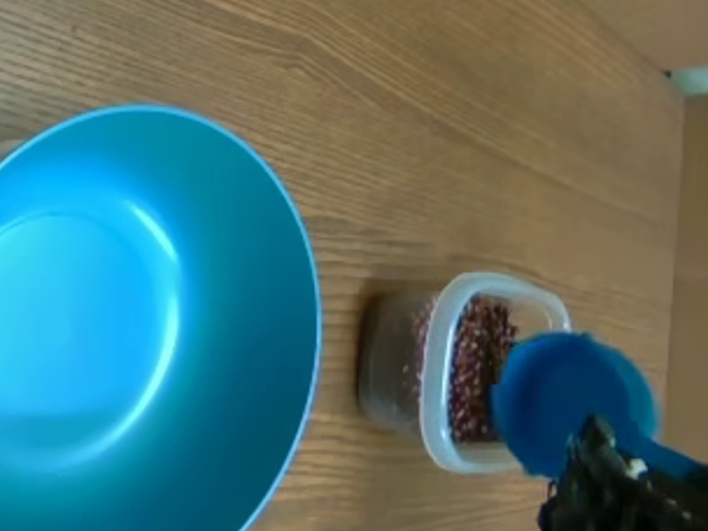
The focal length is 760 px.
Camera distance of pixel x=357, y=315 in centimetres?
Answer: 49.9
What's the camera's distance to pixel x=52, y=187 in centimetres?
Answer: 26.7
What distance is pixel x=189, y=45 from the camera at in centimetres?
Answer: 37.9
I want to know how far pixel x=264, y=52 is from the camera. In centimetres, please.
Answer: 42.2
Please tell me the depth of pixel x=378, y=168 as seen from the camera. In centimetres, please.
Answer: 50.9
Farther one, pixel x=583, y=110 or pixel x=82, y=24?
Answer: pixel x=583, y=110
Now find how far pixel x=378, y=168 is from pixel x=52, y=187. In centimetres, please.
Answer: 27.5
